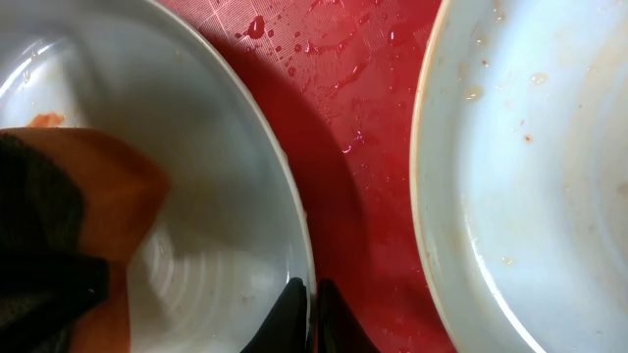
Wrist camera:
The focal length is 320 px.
distance from camera to the surface at 593,306 (millimeters) ... 80
the surface at 300,17 depth value (millimeters) ... 95
point-to-point distance the surface at 107,100–the surface at 369,214 (millimeters) ... 101
far object the surface at 107,100 vs the surface at 527,55 ... surface at 107,100
the surface at 369,214 camera distance (millimeters) ... 97
